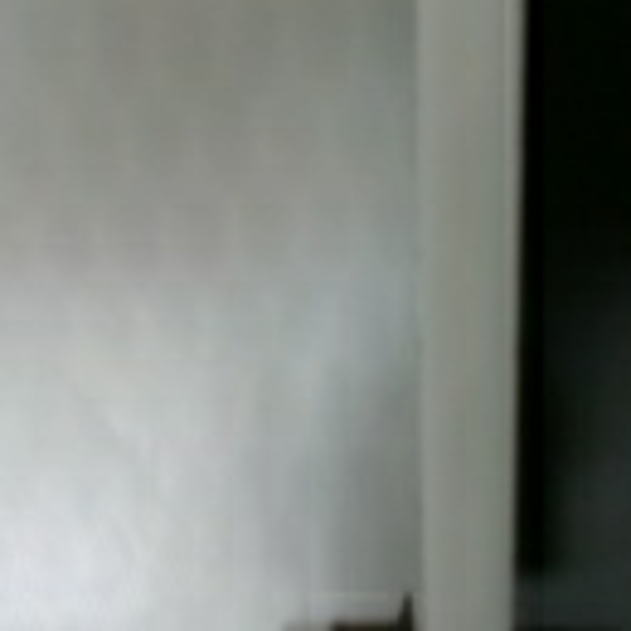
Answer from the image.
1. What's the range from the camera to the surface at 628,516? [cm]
9.0 cm
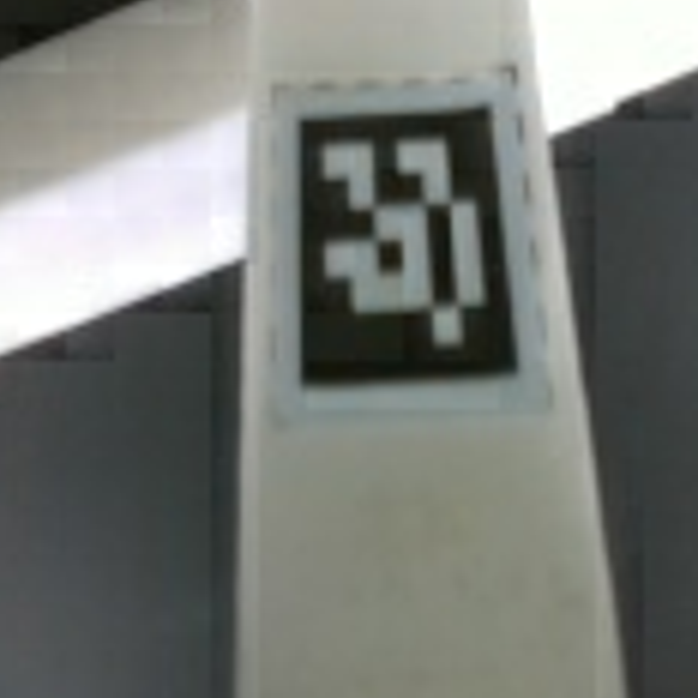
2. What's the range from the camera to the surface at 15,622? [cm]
28.7 cm
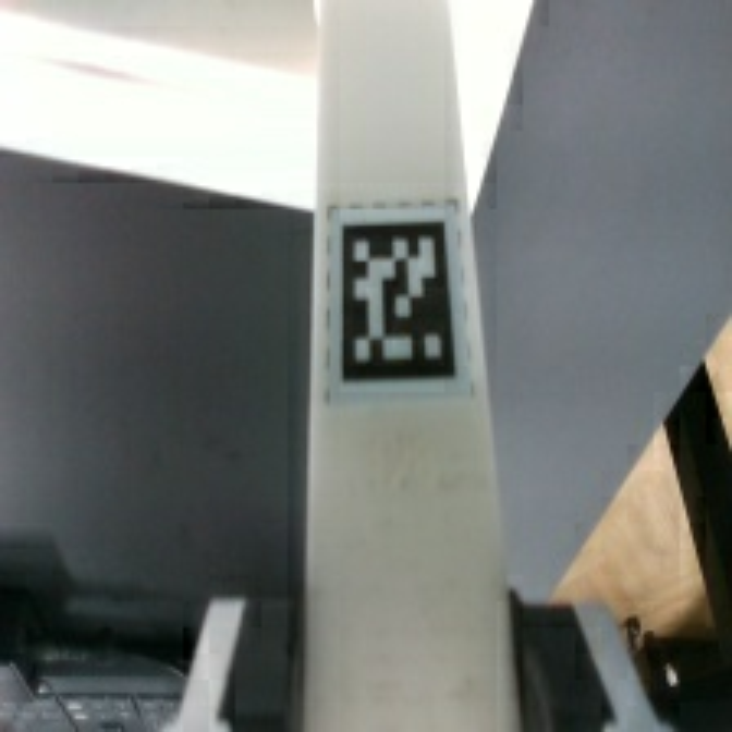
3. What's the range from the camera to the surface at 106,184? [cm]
20.9 cm
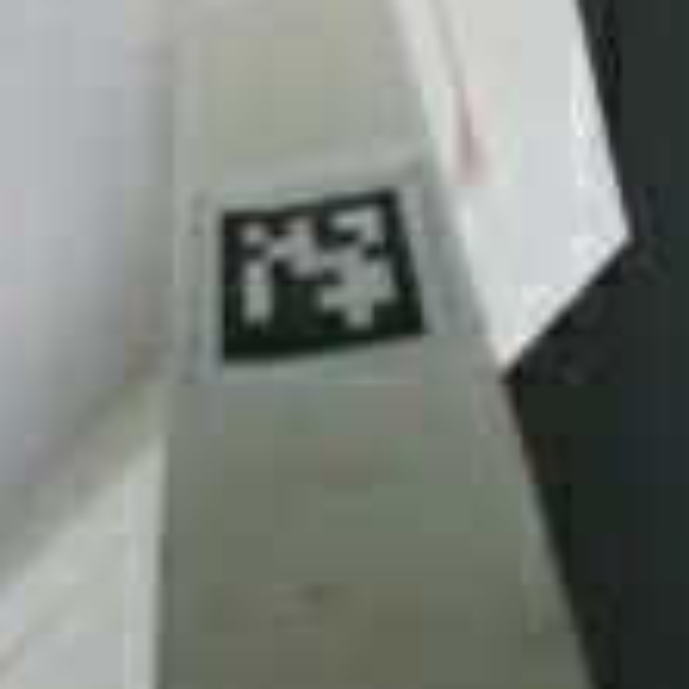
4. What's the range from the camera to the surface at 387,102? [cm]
12.7 cm
